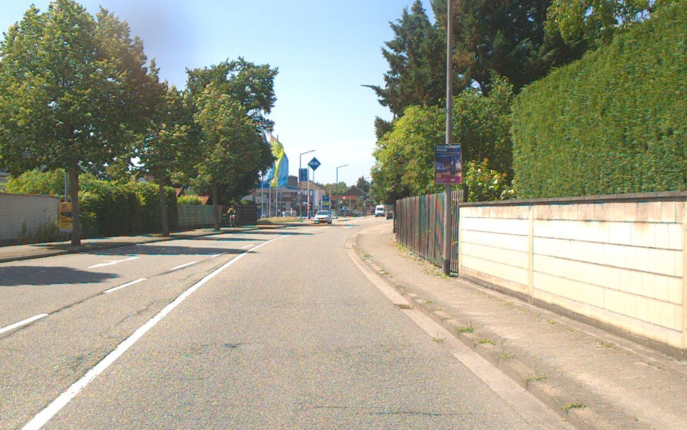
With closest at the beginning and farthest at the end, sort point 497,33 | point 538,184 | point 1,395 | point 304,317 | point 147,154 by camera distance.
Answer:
point 1,395 → point 304,317 → point 538,184 → point 497,33 → point 147,154

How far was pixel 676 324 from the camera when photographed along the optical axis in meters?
8.35

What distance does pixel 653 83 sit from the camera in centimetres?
1051

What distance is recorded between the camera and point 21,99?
27.7 m

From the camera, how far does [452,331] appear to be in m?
10.9

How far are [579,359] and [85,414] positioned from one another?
4.78m

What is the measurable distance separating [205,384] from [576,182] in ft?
26.9

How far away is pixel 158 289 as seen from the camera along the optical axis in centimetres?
1538

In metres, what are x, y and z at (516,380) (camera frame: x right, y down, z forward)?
(1.60, 1.47, 7.80)

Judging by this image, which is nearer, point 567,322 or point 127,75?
point 567,322

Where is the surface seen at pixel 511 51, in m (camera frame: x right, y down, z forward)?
(7.60, -7.01, 37.76)

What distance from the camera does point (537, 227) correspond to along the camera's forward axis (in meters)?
12.9

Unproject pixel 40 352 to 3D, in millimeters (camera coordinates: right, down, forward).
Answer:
(-3207, 1384, 8573)

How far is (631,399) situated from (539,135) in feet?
30.1

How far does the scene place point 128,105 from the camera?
29.7 meters

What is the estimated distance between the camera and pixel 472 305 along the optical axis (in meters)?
13.0

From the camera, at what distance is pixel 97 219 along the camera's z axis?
40487mm

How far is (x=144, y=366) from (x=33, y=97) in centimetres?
2114

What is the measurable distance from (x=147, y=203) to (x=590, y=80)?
37.5m

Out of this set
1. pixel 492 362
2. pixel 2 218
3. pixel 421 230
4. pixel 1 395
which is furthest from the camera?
pixel 2 218

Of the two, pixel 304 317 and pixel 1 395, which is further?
pixel 304 317

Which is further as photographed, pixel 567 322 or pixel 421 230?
pixel 421 230

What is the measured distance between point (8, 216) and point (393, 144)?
15.7 m
